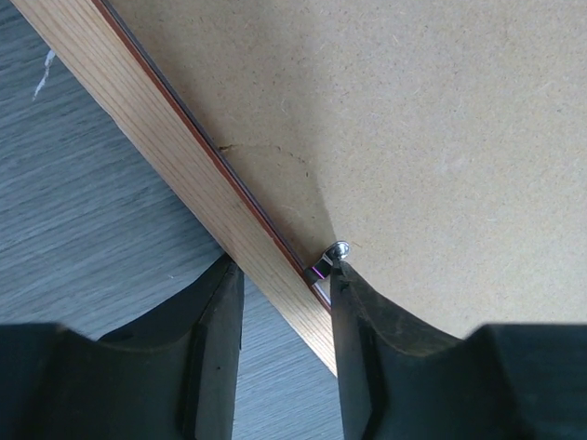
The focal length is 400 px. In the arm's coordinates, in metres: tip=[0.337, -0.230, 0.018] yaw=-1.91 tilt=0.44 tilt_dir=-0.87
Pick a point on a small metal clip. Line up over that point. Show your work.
Small metal clip: pixel (336, 253)
Where the gripper would land: (288, 266)
Offset right in the picture ≈ 0.019 m
Offset up in the picture ≈ 0.003 m
Picture right, in the arm's axes = (cos(yaw), sin(yaw)) = (cos(-1.91), sin(-1.91)) = (-0.333, -0.943)
Picture up, in the arm's axes = (-sin(yaw), cos(yaw)) = (0.943, -0.333)
Move = offset right × picture right + offset up × picture up = 0.019 × (-0.333, -0.943) + 0.003 × (0.943, -0.333) = (-0.003, -0.019) m
Target = tip + move = (0.337, -0.230) + (-0.003, -0.019) = (0.334, -0.249) m
Distance to move = √((-0.003)² + (-0.019)²) = 0.019 m
Lined up already (within 0.02 m)? 0.019 < 0.02, so yes
